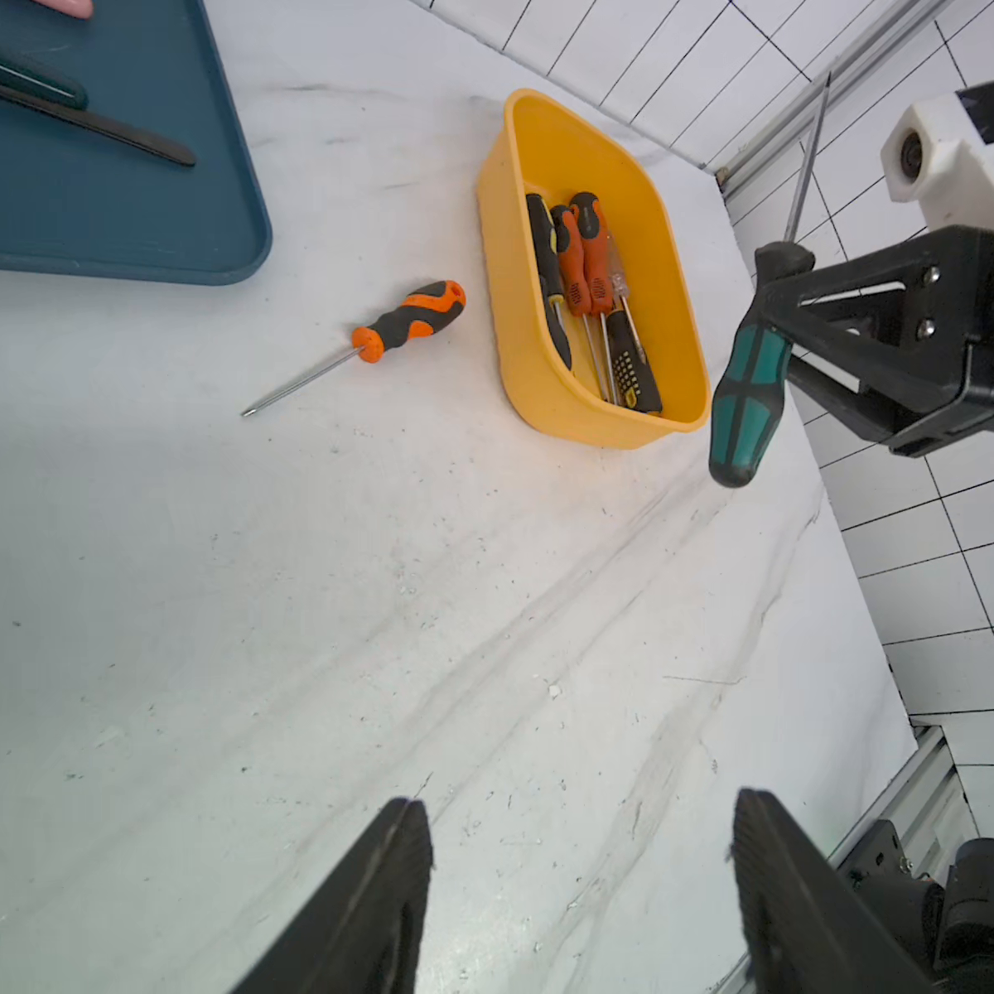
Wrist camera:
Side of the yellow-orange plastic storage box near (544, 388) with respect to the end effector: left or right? left
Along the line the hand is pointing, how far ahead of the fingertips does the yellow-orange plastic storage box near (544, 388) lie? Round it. 27 cm
